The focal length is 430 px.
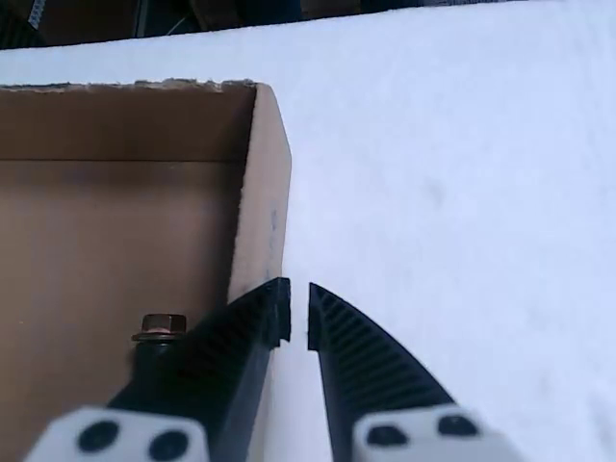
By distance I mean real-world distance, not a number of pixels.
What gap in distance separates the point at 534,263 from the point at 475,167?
0.043 metres

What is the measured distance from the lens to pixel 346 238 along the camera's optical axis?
0.172m

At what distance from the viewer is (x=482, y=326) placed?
0.509 ft

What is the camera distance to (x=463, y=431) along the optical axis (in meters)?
0.075

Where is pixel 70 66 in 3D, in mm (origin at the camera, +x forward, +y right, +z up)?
(217, -122, 82)

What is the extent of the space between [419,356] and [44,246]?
0.526 ft

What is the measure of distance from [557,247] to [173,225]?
0.492ft

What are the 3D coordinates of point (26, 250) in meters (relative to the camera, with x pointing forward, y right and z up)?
(0.187, -0.124, -0.008)

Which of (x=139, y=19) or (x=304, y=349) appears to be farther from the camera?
(x=139, y=19)

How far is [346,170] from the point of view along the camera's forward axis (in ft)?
0.594

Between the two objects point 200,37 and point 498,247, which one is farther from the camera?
point 200,37

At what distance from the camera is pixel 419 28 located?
199mm

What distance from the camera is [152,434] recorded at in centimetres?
7.2

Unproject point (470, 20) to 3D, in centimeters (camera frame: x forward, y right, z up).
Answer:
(19.6, 7.0, 9.5)

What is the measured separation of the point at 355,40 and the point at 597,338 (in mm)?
156

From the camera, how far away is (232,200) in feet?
0.599

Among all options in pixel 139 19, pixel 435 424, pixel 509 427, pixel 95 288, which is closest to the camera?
pixel 435 424

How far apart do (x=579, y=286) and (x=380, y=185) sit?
0.081 meters

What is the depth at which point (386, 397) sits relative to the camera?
8.7cm

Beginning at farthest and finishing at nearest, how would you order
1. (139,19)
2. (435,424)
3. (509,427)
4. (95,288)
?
(139,19) > (95,288) > (509,427) > (435,424)

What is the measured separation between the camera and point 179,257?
0.177 metres

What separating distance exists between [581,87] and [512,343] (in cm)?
10.9

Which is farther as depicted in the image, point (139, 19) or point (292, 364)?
point (139, 19)
